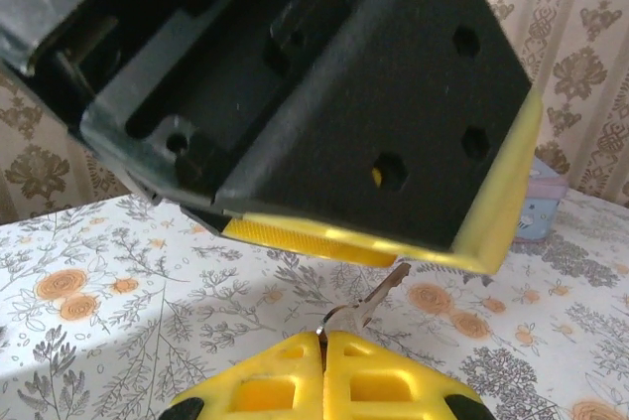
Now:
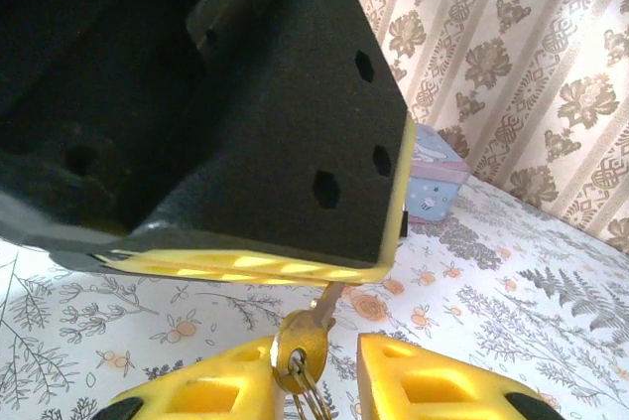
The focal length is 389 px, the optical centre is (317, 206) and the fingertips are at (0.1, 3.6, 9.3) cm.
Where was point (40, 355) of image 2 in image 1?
[188, 362]
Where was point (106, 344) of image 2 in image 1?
[236, 354]
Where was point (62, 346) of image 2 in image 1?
[203, 355]
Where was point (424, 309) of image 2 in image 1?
[529, 327]
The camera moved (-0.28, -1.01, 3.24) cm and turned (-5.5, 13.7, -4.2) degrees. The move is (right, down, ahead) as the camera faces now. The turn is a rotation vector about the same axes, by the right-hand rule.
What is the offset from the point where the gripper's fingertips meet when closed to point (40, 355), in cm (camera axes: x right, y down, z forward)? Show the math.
In image 1: (188, 362)
Lens distortion: small
With the camera's turn undone = (188, 362) rotated by (5.5, -13.7, 4.2) degrees = (69, 322)
Shift in y = 322 - 355 = -33 px
Pixels from centre = 322 - 206 = 116 px
Depth = (focal length · move down - pixels from centre · move ahead) / shift = (389 · (-1.01) - 116 · 3.24) / (-33) = (-392.89 - 375.84) / (-33) = -768.73 / (-33) = 23.3 cm
Right of the camera ≈ -16.9 cm
Down from the camera ≈ 9.1 cm
From the fingertips = (right, down, depth) - fingertips = (-16.9, 9.1, 23.3) - (0.1, 3.6, 9.3) = (-17.0, 5.5, 14.0) cm
Between the fingers? no
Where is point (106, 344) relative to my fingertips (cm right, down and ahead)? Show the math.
In image 1: (236, 354)
Lens distortion: small
With the camera's turn undone = (236, 354) rotated by (5.5, -13.7, 4.2) degrees = (126, 313)
Shift in y = 313 - 344 = -31 px
Pixels from centre = 313 - 206 = 107 px
Depth = (focal length · move down - pixels from centre · move ahead) / shift = (389 · (-1.01) - 107 · 3.24) / (-31) = (-392.89 - 346.68) / (-31) = -739.57 / (-31) = 23.9 cm
Right of the camera ≈ -13.1 cm
Down from the camera ≈ 8.6 cm
From the fingertips = (right, down, depth) - fingertips = (-13.1, 8.6, 23.9) - (0.1, 3.6, 9.3) = (-13.2, 5.0, 14.6) cm
Between the fingers? no
